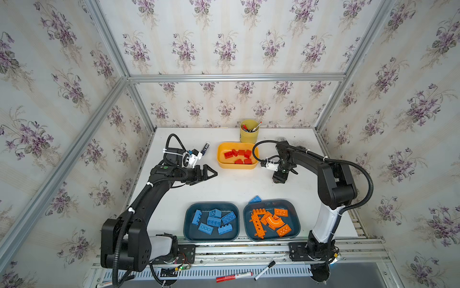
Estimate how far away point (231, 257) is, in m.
0.736
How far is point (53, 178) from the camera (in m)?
0.539
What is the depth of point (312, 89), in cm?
108.2
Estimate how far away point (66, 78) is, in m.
0.623
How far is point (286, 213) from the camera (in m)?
0.848
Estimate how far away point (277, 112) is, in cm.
119.9
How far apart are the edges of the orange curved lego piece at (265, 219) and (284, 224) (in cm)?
8.5
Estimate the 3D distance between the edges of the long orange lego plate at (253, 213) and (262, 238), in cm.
11.1
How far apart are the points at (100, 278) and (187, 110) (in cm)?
91.9
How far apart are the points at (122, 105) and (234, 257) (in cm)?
89.9
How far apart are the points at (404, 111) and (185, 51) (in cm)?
100.5
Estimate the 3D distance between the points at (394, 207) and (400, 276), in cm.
26.7
